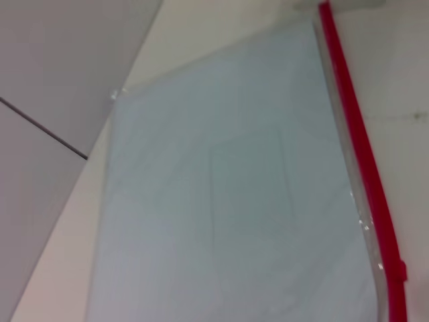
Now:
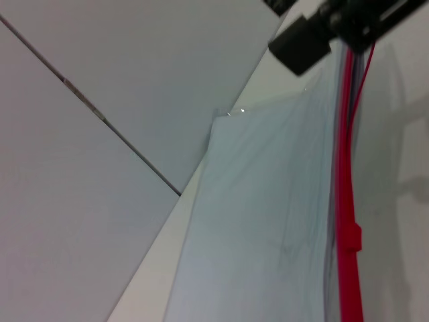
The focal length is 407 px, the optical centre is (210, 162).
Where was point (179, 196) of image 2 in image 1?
[85, 159]
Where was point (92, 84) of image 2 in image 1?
out of view
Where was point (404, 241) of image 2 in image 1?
[285, 176]
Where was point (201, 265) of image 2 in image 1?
[112, 224]
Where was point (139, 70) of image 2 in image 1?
[20, 33]
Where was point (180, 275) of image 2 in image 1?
[93, 236]
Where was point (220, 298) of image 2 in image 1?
[132, 252]
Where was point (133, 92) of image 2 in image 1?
[16, 56]
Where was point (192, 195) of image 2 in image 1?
[99, 157]
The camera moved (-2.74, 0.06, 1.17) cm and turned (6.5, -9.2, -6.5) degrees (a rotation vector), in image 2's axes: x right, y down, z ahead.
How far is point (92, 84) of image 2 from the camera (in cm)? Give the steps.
Match in image 1: out of view, so can't triangulate
Depth ~ 33.3 cm
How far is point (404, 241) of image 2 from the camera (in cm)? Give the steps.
Match in image 1: (285, 176)
Lens distortion: small
With the camera's turn undone = (285, 176) rotated by (-6.5, 9.2, 6.5) degrees = (352, 237)
Parallax in x = 352 - 404 = -52 px
Pixels from centre = 352 - 210 = 142 px
Depth = (focal length * move right - pixels from centre * move ahead) / parallax = (407 * (-2.74) - 142 * 1.17) / (-52) = (-1115.18 - 166.14) / (-52) = -1281.32 / (-52) = 24.6 cm
